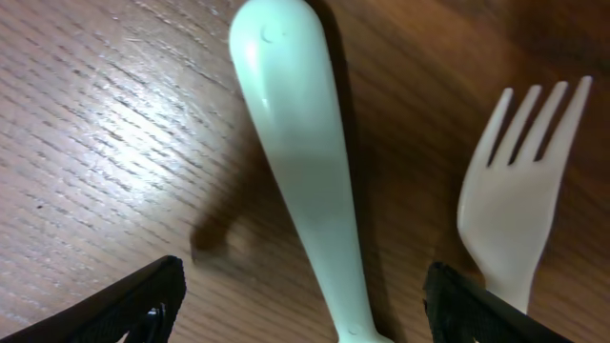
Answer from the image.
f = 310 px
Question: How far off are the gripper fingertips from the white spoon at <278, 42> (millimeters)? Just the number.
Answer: 69

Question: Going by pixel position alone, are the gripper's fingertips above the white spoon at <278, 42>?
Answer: no

